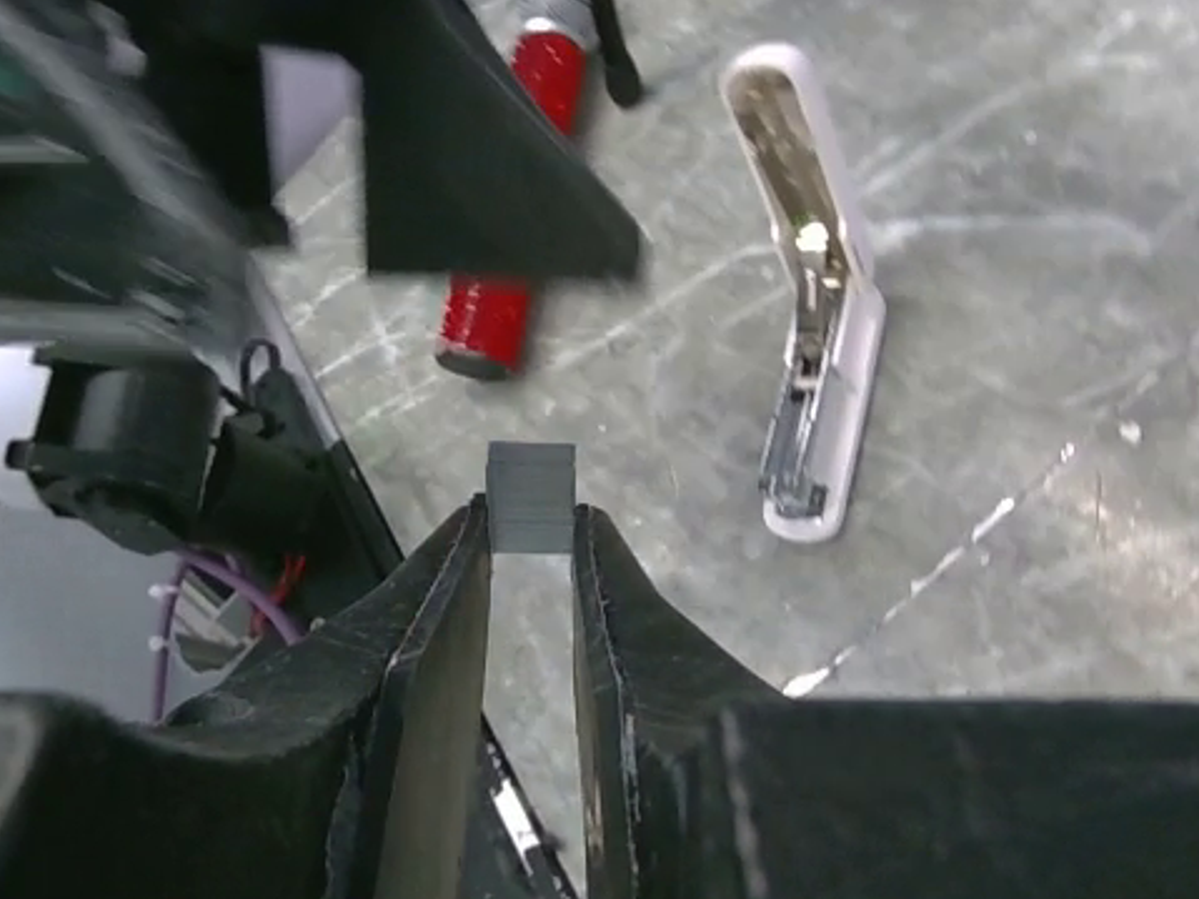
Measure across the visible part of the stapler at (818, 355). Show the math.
Real span ≈ 16.9 cm
Edge pixels: (788, 46), (836, 532)
Apparent span = √((836 − 788)² + (532 − 46)²) = 488 px
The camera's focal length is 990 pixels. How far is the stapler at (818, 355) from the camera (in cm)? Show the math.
Depth = focal length × real span ÷ apparent span = 990 × 16.9 ÷ 488 = 34.3 cm
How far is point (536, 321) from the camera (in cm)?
49.5
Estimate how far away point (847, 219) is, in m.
0.35
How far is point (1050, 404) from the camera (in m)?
0.34
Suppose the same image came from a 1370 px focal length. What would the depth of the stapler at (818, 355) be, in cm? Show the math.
Depth = focal length × real span ÷ apparent span = 1370 × 16.9 ÷ 488 = 47.4 cm
